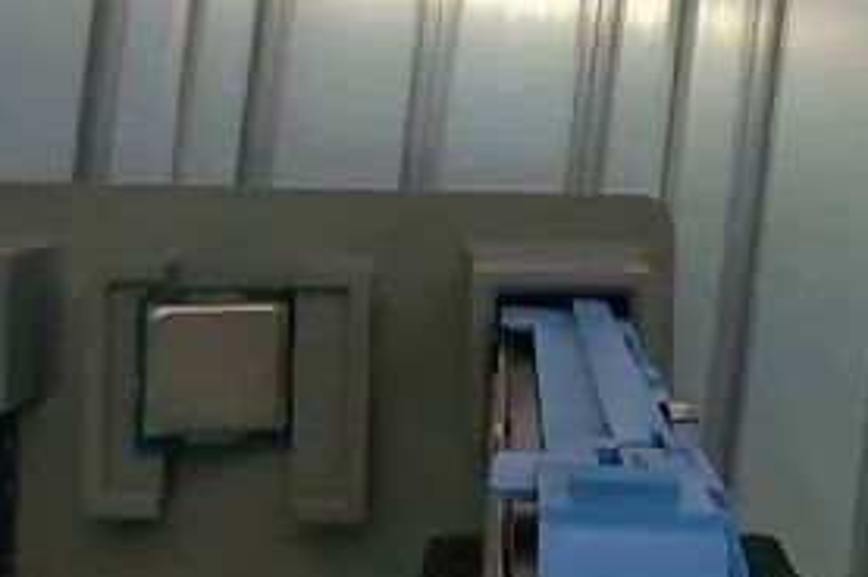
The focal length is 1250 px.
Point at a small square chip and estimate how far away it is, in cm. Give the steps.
Pixel: (214, 362)
Edge pixels: (142, 368), (286, 368)
Size in pixels = 286 − 142 = 144 px
Actual size ≈ 3.2 cm
Distance from the camera = focal length × actual size / size in pixels = 1250 × 3.2 / 144 = 27.8 cm
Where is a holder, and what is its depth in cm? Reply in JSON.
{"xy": [402, 255], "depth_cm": 29.3}
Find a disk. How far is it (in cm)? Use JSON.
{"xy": [603, 490], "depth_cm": 12.5}
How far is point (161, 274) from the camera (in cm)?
28.5
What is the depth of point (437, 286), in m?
0.293
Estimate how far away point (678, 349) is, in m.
0.304
